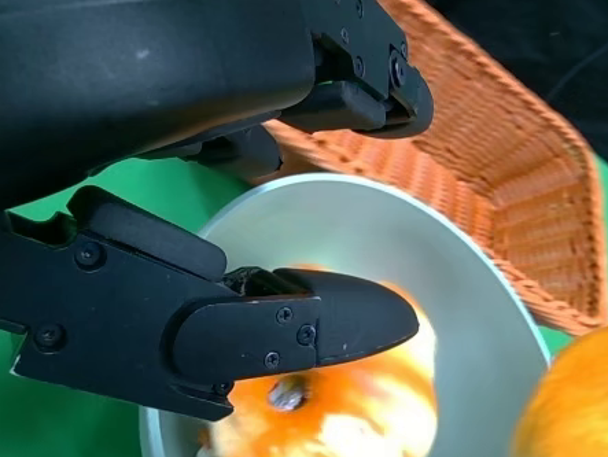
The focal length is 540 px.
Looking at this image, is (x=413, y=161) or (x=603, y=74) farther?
(x=603, y=74)

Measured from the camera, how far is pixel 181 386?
8.3 cm

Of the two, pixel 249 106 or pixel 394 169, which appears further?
pixel 394 169

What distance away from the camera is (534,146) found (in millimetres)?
416

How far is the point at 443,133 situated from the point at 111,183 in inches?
9.87

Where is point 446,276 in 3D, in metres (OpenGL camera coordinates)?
(0.076, -0.026, -0.286)

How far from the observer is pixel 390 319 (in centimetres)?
10.7

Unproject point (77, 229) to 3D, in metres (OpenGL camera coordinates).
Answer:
(-0.030, 0.000, -0.074)

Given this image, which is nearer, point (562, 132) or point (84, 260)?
point (84, 260)

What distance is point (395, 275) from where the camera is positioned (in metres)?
0.294

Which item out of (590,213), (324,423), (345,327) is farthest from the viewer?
(590,213)

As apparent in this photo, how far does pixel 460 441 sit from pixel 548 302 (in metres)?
0.091

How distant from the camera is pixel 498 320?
0.280 meters

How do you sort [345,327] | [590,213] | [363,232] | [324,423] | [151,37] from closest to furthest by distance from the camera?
[151,37]
[345,327]
[324,423]
[363,232]
[590,213]

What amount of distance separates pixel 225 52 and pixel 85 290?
0.036 meters

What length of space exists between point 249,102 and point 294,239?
194 mm

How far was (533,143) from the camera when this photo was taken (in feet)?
1.363

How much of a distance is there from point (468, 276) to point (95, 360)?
0.235 m

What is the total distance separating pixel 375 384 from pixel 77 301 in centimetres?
15.1

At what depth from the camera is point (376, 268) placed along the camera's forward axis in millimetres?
293

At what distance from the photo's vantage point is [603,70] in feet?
2.688

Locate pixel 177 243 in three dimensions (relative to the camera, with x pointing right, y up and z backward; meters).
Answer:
(-0.019, -0.002, -0.084)

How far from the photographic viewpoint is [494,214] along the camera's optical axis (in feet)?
1.421
